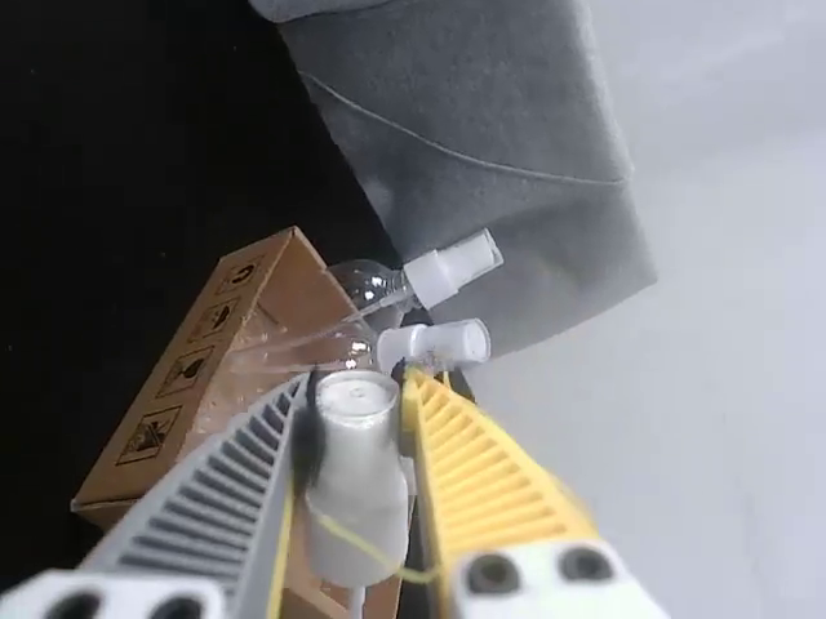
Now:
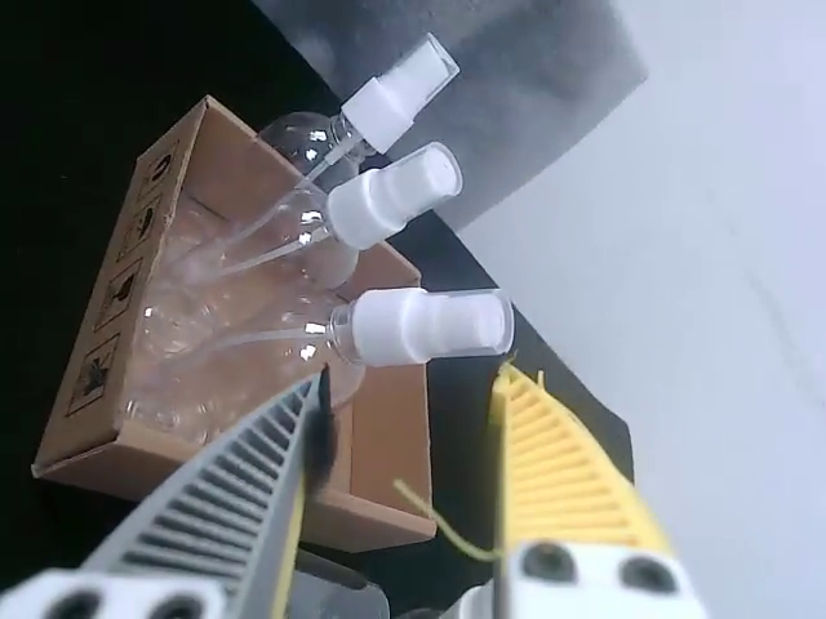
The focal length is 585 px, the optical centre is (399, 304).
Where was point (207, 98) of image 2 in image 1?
[294, 228]
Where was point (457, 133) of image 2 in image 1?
[482, 288]
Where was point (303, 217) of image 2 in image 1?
[353, 346]
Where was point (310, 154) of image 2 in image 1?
[368, 294]
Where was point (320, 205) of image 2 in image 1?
[368, 338]
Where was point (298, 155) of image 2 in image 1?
[358, 293]
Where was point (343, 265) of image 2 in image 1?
hidden
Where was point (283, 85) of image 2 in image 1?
[347, 218]
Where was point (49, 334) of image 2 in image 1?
[117, 390]
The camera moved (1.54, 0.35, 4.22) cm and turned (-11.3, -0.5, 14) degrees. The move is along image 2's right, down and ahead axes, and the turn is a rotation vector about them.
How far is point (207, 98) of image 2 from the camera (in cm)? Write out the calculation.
Match in image 1: (294, 228)
Lens distortion: small
Corrected for the turn = (294, 228) rotated by (11.3, 0.5, -14) degrees = (265, 136)
Shift in x = 265 - 207 = 58 px
Pixels from centre = 265 - 399 = -134 px
Depth = (focal length * move right - pixels from centre * move ahead) / shift = (585 * 1.54 - (-134) * 4.22) / 58 = (900.9 - (-565.48)) / 58 = 1466.38 / 58 = 25.3 cm
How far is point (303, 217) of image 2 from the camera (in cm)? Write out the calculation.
Match in image 1: (353, 346)
Lens distortion: small
Corrected for the turn = (353, 346) rotated by (11.3, 0.5, -14) degrees = (355, 241)
Shift in x = 355 - 303 = 52 px
Pixels from centre = 355 - 399 = -44 px
Depth = (focal length * move right - pixels from centre * move ahead) / shift = (585 * 1.54 - (-44) * 4.22) / 52 = (900.9 - (-185.68)) / 52 = 1086.58 / 52 = 20.9 cm
